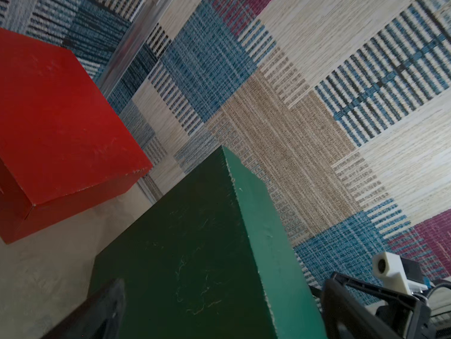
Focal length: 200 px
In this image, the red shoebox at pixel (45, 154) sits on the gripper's left.
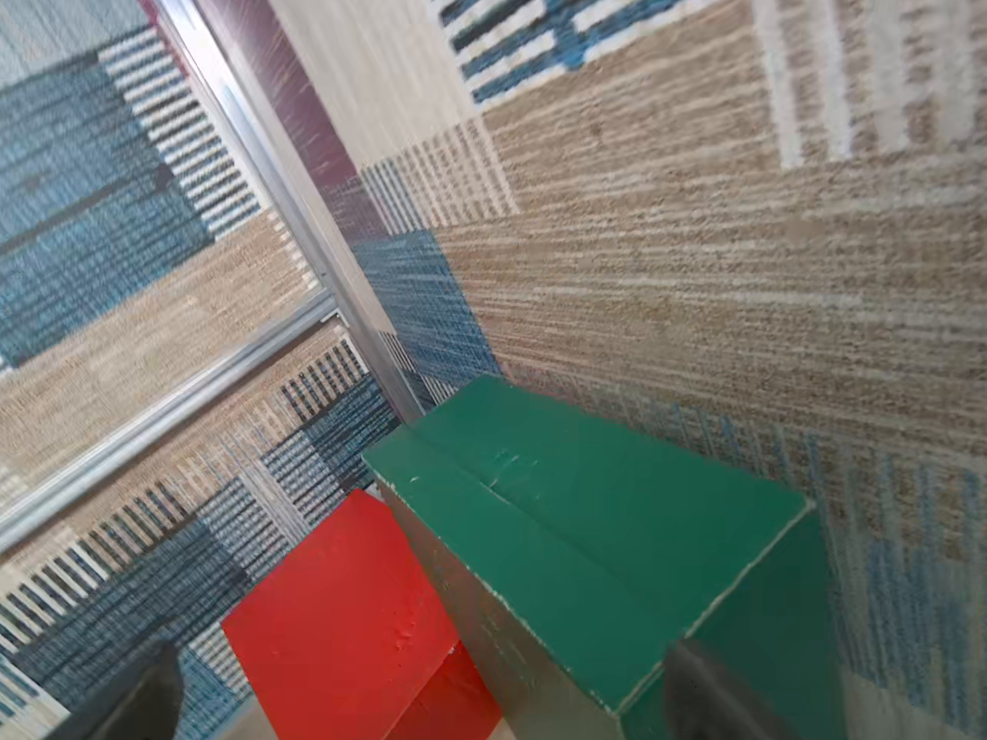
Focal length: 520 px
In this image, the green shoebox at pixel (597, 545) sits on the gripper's right.
